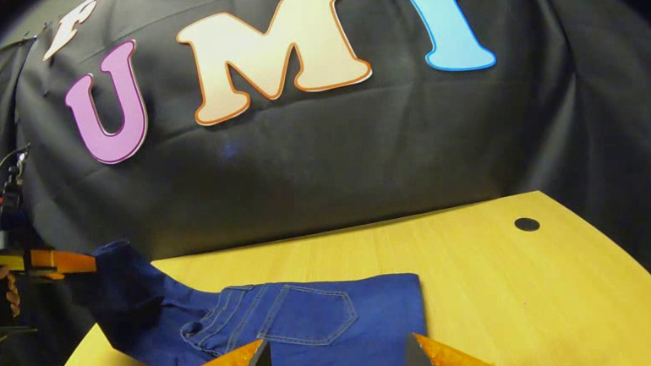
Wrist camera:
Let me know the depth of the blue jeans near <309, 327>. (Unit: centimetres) 31.1
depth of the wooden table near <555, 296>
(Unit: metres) 0.248
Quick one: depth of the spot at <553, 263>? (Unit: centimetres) 31.1
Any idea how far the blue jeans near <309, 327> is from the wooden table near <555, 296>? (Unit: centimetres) 36.1
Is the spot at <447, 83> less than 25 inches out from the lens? yes
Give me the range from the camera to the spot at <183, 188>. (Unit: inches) 23.5
